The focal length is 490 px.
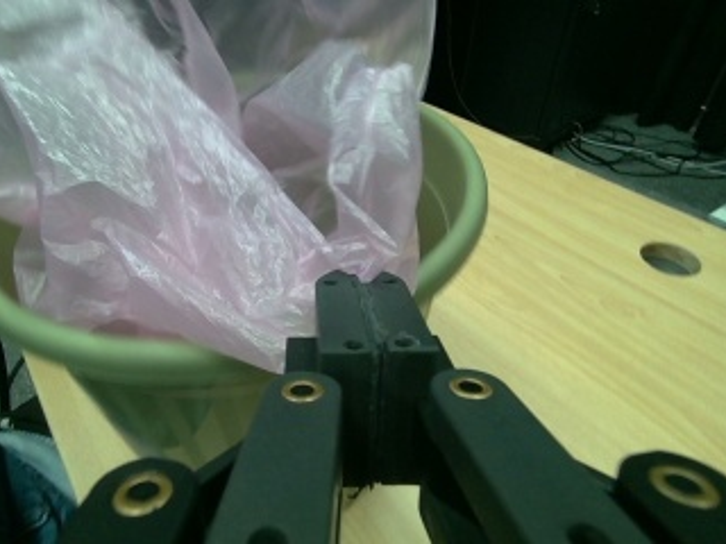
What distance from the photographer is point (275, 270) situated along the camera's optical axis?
0.133m

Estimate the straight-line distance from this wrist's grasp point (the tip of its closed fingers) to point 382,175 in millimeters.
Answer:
54

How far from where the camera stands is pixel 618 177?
6.062 feet

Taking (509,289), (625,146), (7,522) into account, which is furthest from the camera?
(625,146)

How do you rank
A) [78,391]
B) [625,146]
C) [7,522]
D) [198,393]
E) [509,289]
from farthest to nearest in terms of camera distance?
[625,146] > [509,289] > [78,391] > [7,522] > [198,393]

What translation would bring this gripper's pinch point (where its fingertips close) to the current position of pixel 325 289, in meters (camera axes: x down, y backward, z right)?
(-0.003, 0.005, -0.006)

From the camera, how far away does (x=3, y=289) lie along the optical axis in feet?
0.516

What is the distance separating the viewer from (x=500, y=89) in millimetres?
1747

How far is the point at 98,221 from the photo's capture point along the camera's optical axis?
0.454 ft

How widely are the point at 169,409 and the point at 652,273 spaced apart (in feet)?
1.481

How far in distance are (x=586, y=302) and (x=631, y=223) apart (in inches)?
5.69

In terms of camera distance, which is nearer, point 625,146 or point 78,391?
point 78,391

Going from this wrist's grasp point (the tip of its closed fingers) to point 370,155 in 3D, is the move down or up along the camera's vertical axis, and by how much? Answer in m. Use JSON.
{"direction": "up", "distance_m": 0.042}

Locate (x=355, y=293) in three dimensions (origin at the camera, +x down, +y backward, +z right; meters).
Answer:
(0.005, -0.105, -0.002)

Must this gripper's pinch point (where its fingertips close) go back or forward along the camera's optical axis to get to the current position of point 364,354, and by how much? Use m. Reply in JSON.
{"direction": "back", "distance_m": 0.034}

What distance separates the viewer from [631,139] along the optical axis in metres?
2.066

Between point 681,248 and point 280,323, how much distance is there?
19.62 inches

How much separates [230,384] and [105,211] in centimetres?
6.4

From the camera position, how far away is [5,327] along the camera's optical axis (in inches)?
5.39

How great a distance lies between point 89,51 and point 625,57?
2.228 m

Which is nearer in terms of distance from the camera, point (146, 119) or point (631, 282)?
point (146, 119)

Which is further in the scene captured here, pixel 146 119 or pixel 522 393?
pixel 522 393

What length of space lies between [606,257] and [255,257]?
0.435m

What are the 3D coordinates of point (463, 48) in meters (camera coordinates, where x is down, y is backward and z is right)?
(-0.757, -1.705, 0.335)

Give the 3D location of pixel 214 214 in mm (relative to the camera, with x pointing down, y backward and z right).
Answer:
(-17, -141, -44)

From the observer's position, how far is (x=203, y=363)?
11.8 centimetres

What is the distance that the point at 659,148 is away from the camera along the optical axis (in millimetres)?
2015
